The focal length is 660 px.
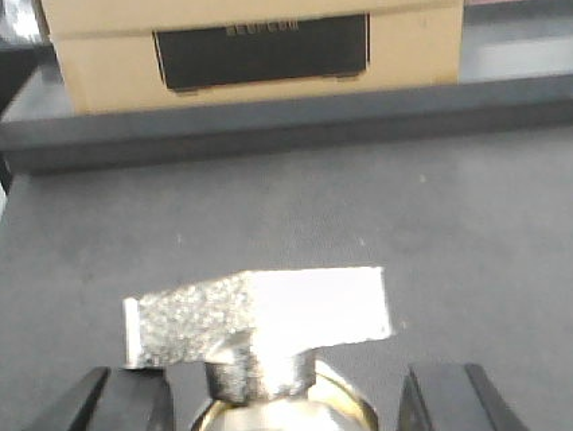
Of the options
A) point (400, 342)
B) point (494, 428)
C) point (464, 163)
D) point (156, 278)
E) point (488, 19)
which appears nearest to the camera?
point (494, 428)

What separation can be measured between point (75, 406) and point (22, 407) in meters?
0.538

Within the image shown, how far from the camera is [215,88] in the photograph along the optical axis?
80.3cm

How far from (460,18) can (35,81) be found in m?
0.571

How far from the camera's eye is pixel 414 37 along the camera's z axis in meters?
0.786

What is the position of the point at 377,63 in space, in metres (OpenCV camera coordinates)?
(0.109, -0.182, 0.803)

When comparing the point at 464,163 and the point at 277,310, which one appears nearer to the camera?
the point at 277,310

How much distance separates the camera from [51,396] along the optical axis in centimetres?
58.2

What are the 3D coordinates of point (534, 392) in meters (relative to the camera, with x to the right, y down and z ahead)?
(0.210, 0.150, 0.569)

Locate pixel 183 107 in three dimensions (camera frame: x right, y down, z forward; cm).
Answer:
(-12.4, -13.0, 79.7)

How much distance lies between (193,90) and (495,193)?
1.228ft

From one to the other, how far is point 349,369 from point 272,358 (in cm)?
50.6

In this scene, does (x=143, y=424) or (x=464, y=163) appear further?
(x=464, y=163)

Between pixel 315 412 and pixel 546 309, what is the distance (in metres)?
0.589

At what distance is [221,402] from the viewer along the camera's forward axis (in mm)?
104

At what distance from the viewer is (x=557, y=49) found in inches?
36.53

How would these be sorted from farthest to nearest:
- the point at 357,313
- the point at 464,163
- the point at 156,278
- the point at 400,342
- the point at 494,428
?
the point at 464,163 → the point at 156,278 → the point at 400,342 → the point at 357,313 → the point at 494,428

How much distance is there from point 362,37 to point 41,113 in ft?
1.307

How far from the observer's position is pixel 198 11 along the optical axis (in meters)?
0.744

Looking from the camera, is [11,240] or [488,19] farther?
[488,19]

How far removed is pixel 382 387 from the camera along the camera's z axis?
1.898 feet

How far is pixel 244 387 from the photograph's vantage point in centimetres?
10.2

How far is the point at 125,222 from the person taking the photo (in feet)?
2.470
